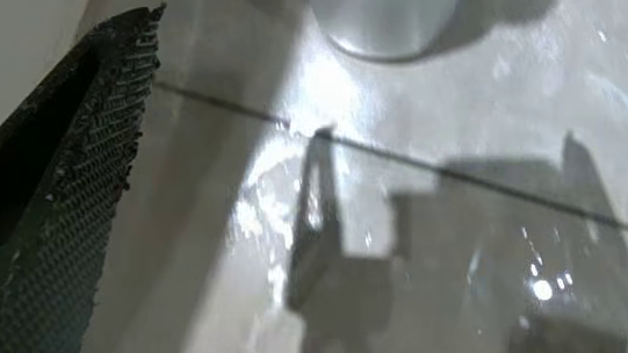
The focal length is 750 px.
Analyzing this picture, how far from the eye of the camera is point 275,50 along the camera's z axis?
0.895 ft

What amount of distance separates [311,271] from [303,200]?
2.5cm

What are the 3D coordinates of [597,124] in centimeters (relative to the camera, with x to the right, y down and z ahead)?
(10.2, -1.9, 26.6)

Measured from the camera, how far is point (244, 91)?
0.897 ft

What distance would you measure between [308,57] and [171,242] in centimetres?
8.3

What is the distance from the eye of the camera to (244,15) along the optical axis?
0.900ft

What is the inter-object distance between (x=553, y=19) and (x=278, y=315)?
0.147 meters

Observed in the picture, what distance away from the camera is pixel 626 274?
0.263 metres

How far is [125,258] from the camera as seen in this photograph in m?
0.275

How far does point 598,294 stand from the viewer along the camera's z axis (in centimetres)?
26.3

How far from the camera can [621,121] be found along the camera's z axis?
0.266 m

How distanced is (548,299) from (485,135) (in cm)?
6.1

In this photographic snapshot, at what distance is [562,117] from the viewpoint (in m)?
0.266

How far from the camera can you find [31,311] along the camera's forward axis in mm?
79

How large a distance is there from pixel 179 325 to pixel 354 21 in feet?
0.413

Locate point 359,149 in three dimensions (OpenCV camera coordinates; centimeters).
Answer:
(1.6, -1.1, 27.0)

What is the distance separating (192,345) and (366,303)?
63 mm

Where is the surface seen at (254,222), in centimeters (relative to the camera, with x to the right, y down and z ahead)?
(-2.2, 1.6, 27.2)
